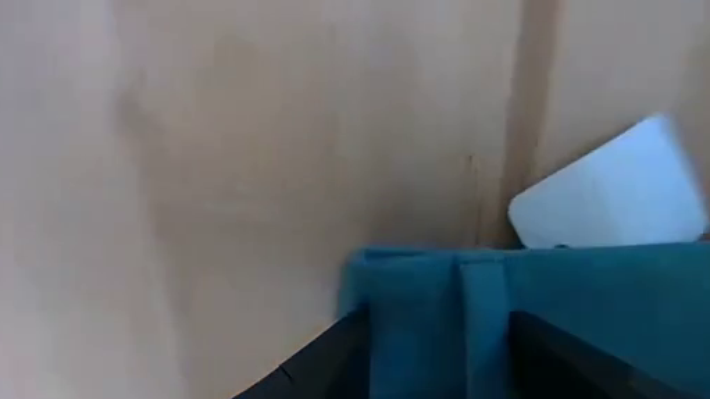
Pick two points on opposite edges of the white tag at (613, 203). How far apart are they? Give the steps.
True size ≈ 4.8 cm
Endpoints: (522, 243), (693, 169)
Size in pixels = √((693 − 522)² + (243 − 169)²) = 186 px
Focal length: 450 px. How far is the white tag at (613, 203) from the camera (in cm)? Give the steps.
Distance from the camera = focal length × true size ÷ size in pixels = 450 × 4.8 ÷ 186 = 11.6 cm
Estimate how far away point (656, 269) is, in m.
0.104
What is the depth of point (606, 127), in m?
0.117
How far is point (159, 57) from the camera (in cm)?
9.9
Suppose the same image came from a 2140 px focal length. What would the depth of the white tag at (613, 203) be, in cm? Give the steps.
Distance from the camera = focal length × true size ÷ size in pixels = 2140 × 4.8 ÷ 186 = 55.2 cm
